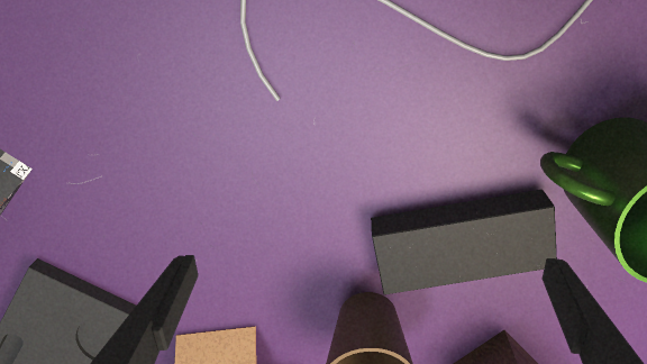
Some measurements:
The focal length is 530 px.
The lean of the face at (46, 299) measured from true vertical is 90 deg.
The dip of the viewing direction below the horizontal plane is 64 deg.
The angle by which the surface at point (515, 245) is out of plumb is 90 deg.
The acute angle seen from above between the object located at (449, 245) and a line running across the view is 12 deg.
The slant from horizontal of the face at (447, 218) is 88 deg.
